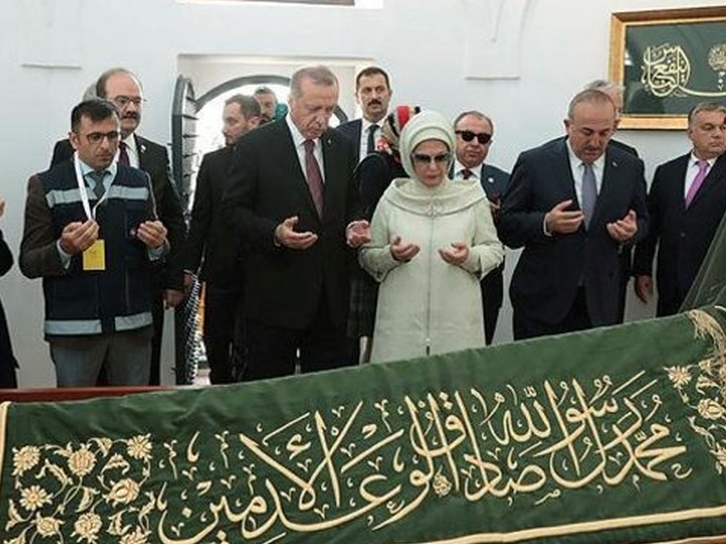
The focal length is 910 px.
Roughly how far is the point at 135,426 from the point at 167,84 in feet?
11.5

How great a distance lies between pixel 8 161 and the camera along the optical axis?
451cm

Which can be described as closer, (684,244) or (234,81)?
(684,244)

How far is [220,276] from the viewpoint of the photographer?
3.94 meters

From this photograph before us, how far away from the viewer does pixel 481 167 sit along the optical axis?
15.0 ft

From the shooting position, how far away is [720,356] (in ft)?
6.33

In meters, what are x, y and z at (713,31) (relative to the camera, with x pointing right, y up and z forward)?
(1.87, 1.29, 4.96)

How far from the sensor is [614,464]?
1.78m

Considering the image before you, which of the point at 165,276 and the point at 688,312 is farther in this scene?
the point at 165,276

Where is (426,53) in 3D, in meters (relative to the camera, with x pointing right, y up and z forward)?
(0.37, 1.28, 5.34)

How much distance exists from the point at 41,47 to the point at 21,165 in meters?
0.61

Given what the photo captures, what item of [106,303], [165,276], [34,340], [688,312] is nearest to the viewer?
[688,312]

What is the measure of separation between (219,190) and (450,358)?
7.28ft

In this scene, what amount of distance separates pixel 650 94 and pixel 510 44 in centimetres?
83

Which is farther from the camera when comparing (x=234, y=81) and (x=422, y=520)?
(x=234, y=81)

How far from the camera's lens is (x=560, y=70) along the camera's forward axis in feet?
17.2

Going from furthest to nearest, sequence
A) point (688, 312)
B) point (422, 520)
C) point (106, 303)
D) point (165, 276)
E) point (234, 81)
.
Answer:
1. point (234, 81)
2. point (165, 276)
3. point (106, 303)
4. point (688, 312)
5. point (422, 520)

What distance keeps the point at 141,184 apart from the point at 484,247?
1.25 meters

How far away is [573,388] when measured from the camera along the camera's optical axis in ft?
6.29

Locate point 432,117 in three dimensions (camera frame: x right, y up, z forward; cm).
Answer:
(24, 52, 310)

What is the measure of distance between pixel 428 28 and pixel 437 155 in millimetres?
2508

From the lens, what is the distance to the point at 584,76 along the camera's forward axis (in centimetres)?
522

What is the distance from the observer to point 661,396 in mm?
1889
